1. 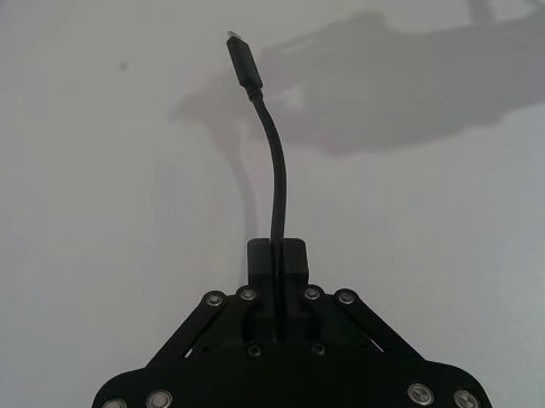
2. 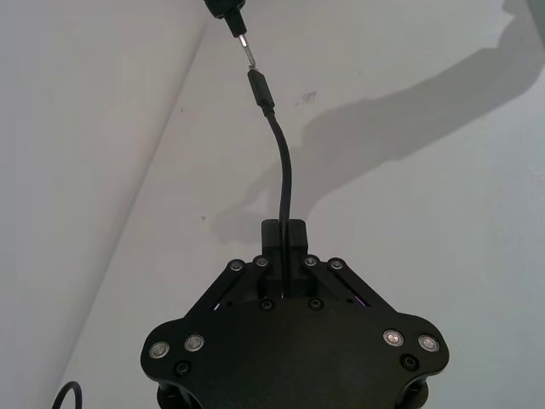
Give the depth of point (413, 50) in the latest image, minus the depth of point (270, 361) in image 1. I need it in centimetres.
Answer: 26.6 centimeters.
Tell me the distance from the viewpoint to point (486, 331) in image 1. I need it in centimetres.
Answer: 18.6 centimeters.
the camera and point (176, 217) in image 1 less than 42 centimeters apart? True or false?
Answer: True.
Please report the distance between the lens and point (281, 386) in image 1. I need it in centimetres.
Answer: 10.4 centimeters.
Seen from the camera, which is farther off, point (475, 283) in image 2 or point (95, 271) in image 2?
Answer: Point (95, 271) in image 2.
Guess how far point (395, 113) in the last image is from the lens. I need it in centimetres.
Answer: 34.7 centimeters.
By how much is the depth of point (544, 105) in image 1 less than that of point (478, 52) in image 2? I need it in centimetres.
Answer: 7.5 centimeters.
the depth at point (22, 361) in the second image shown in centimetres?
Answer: 37.5 centimeters.
